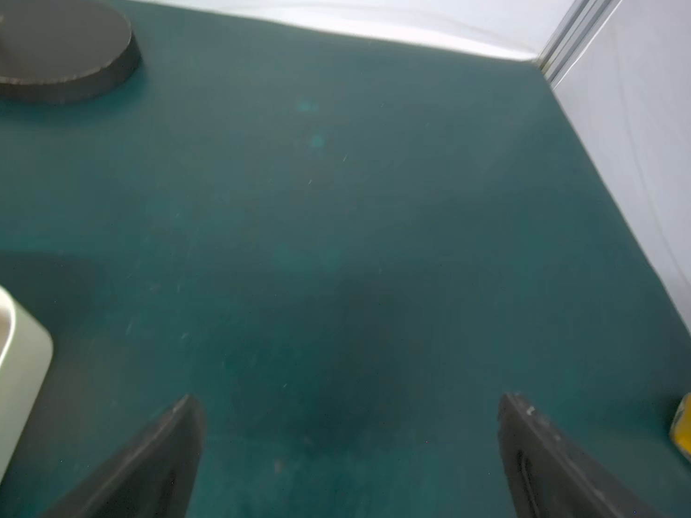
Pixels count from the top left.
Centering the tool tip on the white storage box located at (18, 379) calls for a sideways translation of fifteen centimetres to the left.
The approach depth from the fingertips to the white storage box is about four centimetres.
